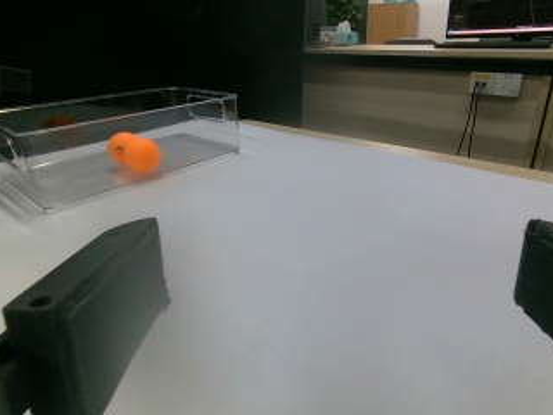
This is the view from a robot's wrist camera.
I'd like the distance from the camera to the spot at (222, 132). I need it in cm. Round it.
50 centimetres.
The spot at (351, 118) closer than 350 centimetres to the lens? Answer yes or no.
Yes.
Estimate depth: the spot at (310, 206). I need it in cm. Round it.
36 centimetres.
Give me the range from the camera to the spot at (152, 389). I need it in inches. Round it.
7 inches.
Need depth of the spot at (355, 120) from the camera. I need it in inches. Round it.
69 inches.
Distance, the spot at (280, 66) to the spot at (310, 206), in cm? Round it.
97 centimetres.
